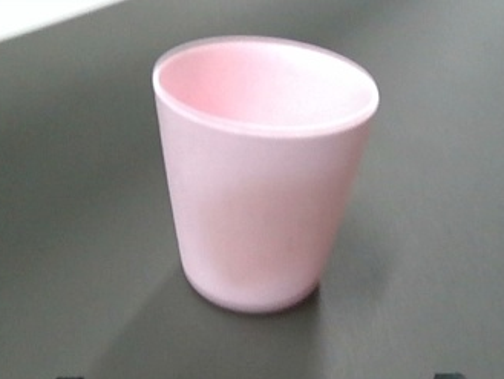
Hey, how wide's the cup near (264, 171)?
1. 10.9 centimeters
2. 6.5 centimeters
2.
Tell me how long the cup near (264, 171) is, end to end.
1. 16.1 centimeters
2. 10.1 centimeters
2.
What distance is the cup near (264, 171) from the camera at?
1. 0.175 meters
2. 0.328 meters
1.
